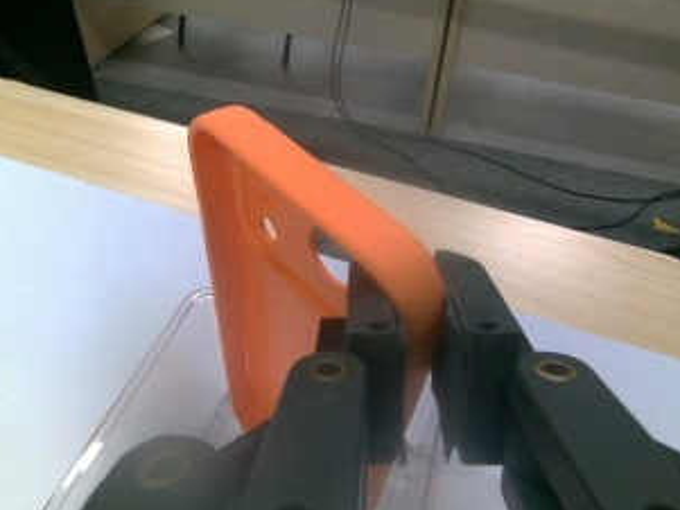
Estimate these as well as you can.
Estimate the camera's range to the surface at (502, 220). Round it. Roughly 0.34 m.
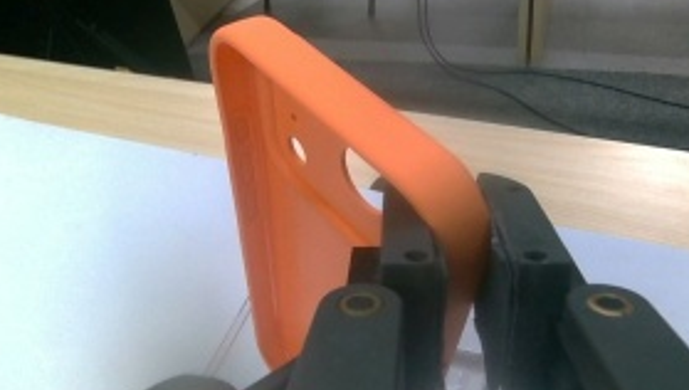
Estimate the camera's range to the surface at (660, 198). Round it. Roughly 0.32 m.
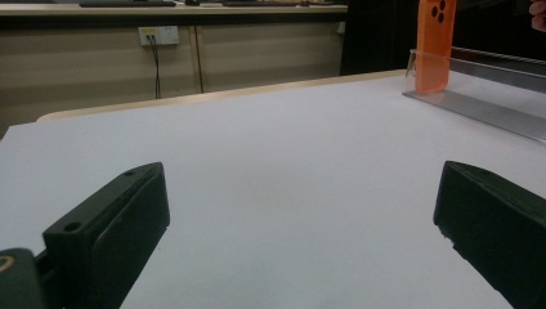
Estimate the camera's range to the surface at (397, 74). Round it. Roughly 0.69 m.
